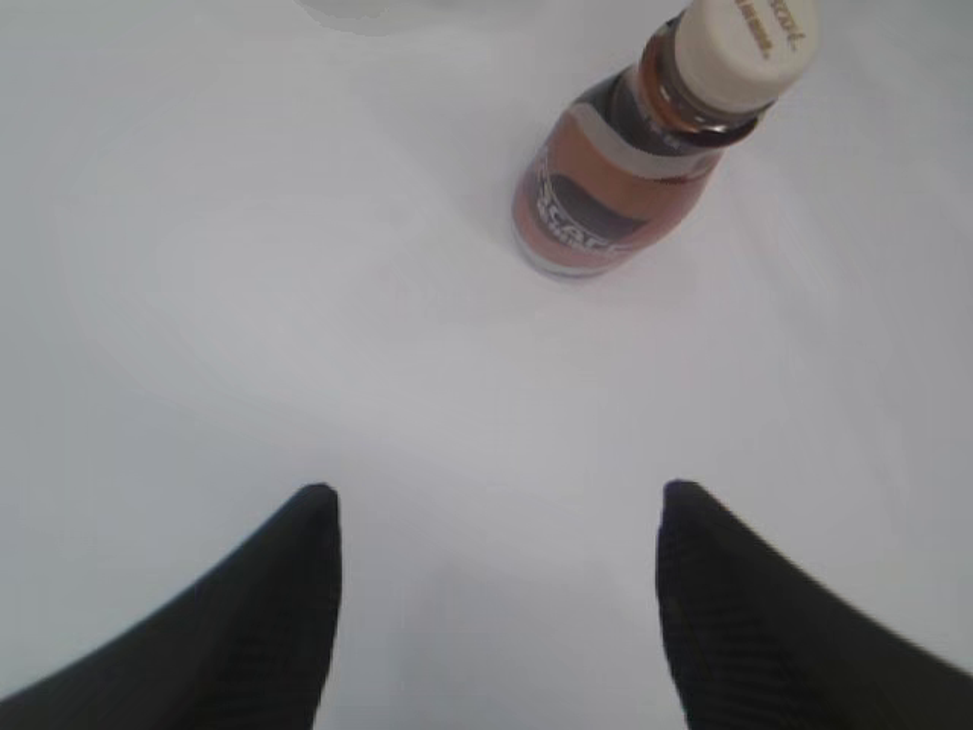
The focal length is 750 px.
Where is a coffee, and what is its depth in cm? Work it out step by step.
Position in the image: (640, 169)
Opposite edges: (609, 78), (715, 167)
Apparent size = √((715 − 609)² + (167 − 78)²) = 138 px
Real size ≈ 4.2 cm
Depth = focal length × real size / apparent size = 750 × 4.2 / 138 = 22.8 cm
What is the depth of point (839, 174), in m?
0.357
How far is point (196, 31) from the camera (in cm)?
31.1
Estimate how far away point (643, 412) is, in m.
0.324
